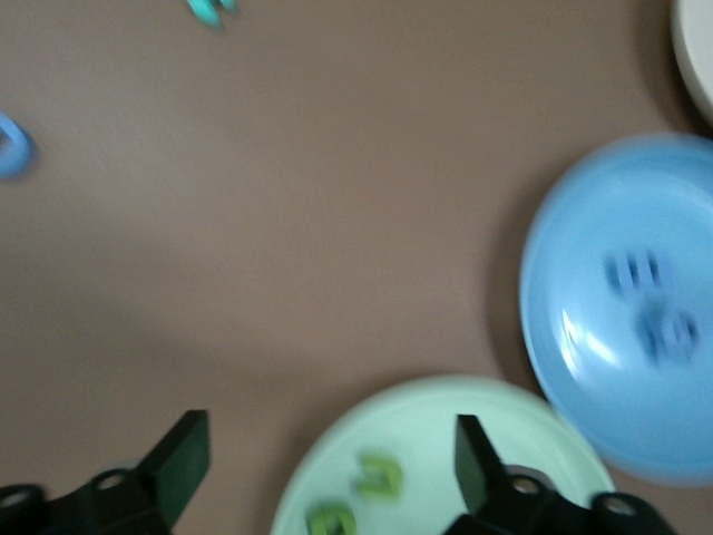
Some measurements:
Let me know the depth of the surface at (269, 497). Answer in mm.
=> 237 millimetres.
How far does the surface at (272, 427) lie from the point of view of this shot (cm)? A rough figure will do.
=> 24 centimetres.
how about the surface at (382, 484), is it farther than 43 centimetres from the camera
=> No.
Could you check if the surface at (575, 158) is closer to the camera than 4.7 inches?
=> No.
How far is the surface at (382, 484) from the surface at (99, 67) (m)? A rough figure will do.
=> 0.29 metres.
